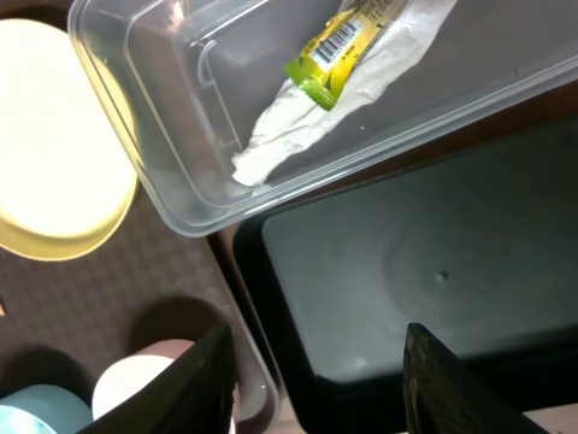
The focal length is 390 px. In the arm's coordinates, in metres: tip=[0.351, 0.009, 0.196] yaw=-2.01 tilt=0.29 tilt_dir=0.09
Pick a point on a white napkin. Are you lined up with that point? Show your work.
White napkin: pixel (295, 122)
Going straight down, the gripper lands at: (356, 213)
Offset right in the picture ≈ -0.041 m
Offset up in the picture ≈ 0.066 m
Picture right, in the arm's axes = (cos(yaw), sin(yaw)) = (cos(-2.01), sin(-2.01)) = (-0.425, -0.905)
Picture up, in the arm's axes = (-sin(yaw), cos(yaw)) = (0.905, -0.425)
Move = offset right × picture right + offset up × picture up = -0.041 × (-0.425, -0.905) + 0.066 × (0.905, -0.425) = (0.077, 0.009) m
Target = tip + move = (0.351, 0.009) + (0.077, 0.009) = (0.428, 0.018) m
Distance to move = √(0.077² + 0.009²) = 0.078 m
Lined up (within 0.02 m)? 0.078 ≥ 0.02, so no
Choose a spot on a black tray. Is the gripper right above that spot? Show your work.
Black tray: pixel (508, 245)
Going straight down, the gripper lands at: (356, 213)
Offset right in the picture ≈ 0.110 m
Offset up in the picture ≈ -0.020 m
Picture right, in the arm's axes = (cos(yaw), sin(yaw)) = (cos(-2.01), sin(-2.01)) = (-0.425, -0.905)
Picture up, in the arm's axes = (-sin(yaw), cos(yaw)) = (0.905, -0.425)
Move = offset right × picture right + offset up × picture up = 0.110 × (-0.425, -0.905) + (-0.020) × (0.905, -0.425) = (-0.065, -0.091) m
Target = tip + move = (0.351, 0.009) + (-0.065, -0.091) = (0.286, -0.082) m
Distance to move = √((-0.065)² + (-0.091)²) = 0.112 m
Lined up (within 0.02 m)? 0.112 ≥ 0.02, so no
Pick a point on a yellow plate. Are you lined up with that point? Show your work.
Yellow plate: pixel (37, 174)
Going straight down, the gripper lands at: (356, 213)
Offset right in the picture ≈ -0.267 m
Offset up in the picture ≈ 0.027 m
Picture right, in the arm's axes = (cos(yaw), sin(yaw)) = (cos(-2.01), sin(-2.01)) = (-0.425, -0.905)
Picture up, in the arm's axes = (-sin(yaw), cos(yaw)) = (0.905, -0.425)
Move = offset right × picture right + offset up × picture up = -0.267 × (-0.425, -0.905) + 0.027 × (0.905, -0.425) = (0.138, 0.230) m
Target = tip + move = (0.351, 0.009) + (0.138, 0.230) = (0.489, 0.239) m
Distance to move = √(0.138² + 0.230²) = 0.268 m
Lined up (within 0.02 m)? 0.268 ≥ 0.02, so no
